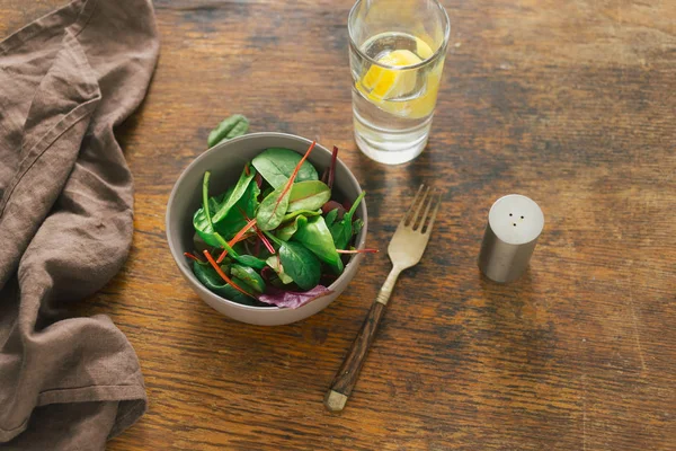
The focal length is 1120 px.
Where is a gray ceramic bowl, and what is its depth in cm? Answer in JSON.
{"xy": [224, 178], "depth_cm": 86.3}
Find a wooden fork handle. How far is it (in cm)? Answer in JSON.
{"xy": [359, 348], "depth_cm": 82.7}
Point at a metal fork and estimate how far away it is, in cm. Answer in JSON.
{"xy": [401, 259], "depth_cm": 86.2}
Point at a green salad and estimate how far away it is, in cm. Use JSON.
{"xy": [275, 232], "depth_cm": 81.0}
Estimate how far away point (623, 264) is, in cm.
86.5
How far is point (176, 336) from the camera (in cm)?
84.4
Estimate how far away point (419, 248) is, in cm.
86.6
